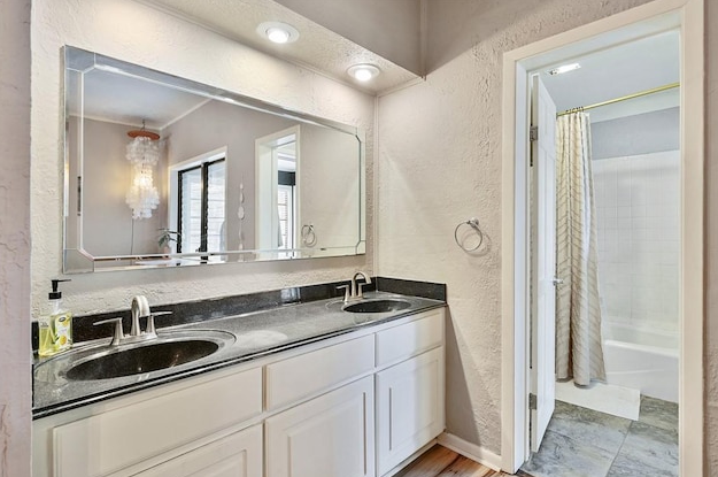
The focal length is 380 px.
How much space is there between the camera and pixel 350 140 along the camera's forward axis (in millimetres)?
2297

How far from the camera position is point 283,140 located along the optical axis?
6.46 feet

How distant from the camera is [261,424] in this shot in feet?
4.16

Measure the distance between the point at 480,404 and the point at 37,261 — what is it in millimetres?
2001

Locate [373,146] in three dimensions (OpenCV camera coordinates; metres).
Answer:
(0.10, -0.59, 2.43)

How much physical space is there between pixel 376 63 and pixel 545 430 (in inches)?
90.6

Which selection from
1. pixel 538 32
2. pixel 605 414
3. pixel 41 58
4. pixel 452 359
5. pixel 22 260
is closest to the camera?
pixel 22 260

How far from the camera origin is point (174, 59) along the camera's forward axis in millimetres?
1577

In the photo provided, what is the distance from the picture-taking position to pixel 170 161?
5.16 ft

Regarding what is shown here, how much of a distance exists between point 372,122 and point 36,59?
1.65m

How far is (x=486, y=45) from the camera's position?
6.26 feet

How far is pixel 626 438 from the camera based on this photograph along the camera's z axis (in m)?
2.16

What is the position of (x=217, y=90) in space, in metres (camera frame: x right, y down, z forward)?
(-0.63, -0.66, 1.69)

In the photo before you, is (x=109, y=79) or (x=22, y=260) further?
(x=109, y=79)

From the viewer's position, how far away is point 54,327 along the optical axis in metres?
1.21

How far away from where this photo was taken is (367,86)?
2319 millimetres

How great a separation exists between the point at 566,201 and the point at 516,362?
5.38ft

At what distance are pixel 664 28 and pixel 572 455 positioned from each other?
2041 millimetres

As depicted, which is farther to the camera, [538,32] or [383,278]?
[383,278]

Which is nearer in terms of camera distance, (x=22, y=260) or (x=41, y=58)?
(x=22, y=260)

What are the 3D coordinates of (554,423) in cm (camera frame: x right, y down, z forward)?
(122, 115, 234)

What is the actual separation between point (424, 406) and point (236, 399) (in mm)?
1087

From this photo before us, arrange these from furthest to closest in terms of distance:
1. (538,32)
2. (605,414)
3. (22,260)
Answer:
(605,414) → (538,32) → (22,260)
